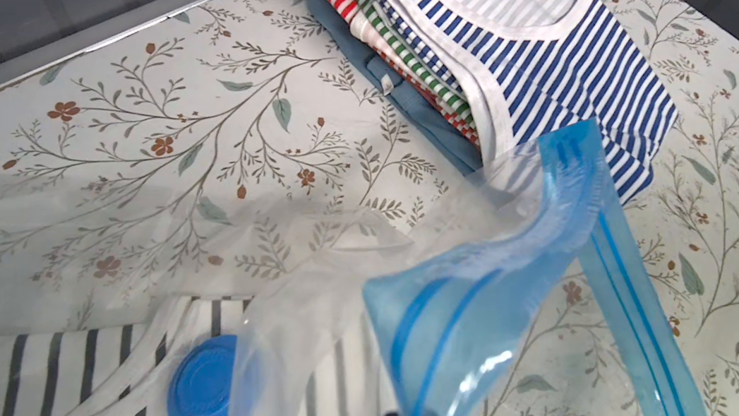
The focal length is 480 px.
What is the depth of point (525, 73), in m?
0.376
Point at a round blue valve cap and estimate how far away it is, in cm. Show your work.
Pixel: (204, 388)
Edge pixels: (171, 384), (230, 391)
Size in the image = √((230 − 171)² + (391 − 384)²) = 59 px
Actual size ≈ 3.1 cm
Distance from the camera = focal length × actual size / size in the image = 480 × 3.1 / 59 = 25.2 cm
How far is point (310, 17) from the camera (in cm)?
44.4
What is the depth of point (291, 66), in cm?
40.9
